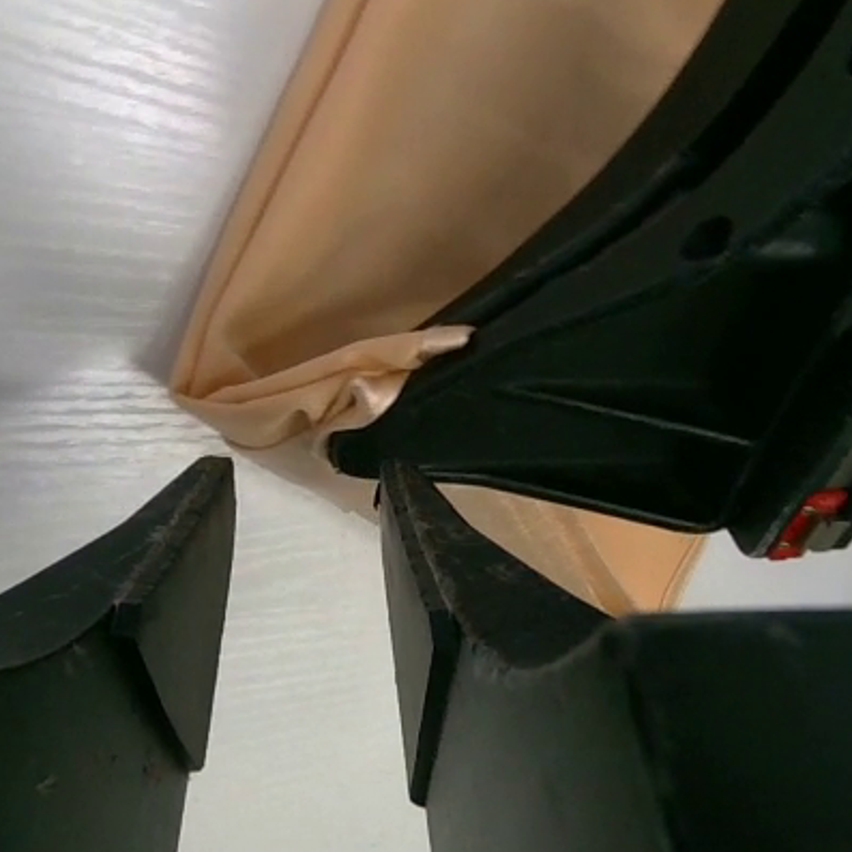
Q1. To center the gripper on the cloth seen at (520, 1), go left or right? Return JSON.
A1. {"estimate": "right"}

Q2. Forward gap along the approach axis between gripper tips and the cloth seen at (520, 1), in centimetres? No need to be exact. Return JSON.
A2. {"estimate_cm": 12}

